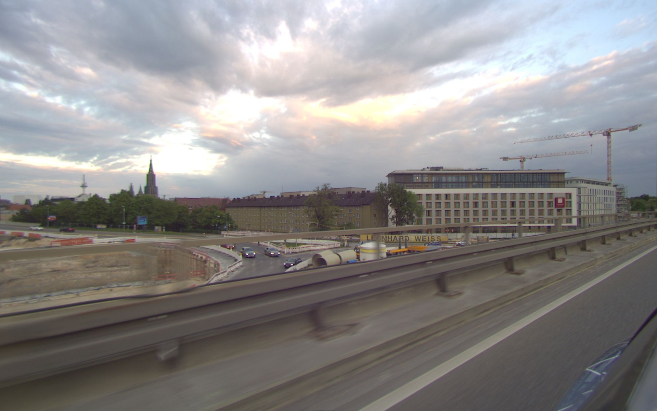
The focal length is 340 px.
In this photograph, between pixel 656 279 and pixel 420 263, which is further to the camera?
pixel 420 263

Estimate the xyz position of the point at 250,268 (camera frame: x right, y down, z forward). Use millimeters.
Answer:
(-11631, 10168, 53589)

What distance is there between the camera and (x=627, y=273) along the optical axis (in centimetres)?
735

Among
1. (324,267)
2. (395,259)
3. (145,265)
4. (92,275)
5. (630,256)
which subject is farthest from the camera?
(145,265)

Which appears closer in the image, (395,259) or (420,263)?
(420,263)

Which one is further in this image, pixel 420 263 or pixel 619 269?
pixel 420 263

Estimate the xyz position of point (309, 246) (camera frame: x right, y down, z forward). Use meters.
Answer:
(-3.08, 9.23, 73.46)

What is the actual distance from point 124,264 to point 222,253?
23459 millimetres

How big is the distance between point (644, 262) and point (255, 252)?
65.4 m

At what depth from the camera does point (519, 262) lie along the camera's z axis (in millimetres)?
6964

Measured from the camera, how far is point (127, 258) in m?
74.8

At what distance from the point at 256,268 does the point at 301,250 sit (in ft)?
60.8

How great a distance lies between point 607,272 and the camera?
7300 millimetres

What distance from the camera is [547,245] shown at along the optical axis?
7427 millimetres

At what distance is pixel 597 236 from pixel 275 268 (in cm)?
4745

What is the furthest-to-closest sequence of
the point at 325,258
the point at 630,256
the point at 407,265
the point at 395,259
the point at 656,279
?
the point at 395,259
the point at 407,265
the point at 325,258
the point at 630,256
the point at 656,279

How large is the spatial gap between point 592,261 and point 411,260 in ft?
182

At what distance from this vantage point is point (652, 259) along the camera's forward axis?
9.11 m

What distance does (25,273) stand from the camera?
63676mm

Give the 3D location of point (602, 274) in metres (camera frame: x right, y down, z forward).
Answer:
(5.92, 1.49, 7.24)

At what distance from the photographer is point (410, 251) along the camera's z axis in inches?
2879

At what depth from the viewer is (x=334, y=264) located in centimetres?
5354

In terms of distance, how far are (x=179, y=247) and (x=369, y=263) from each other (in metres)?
55.9
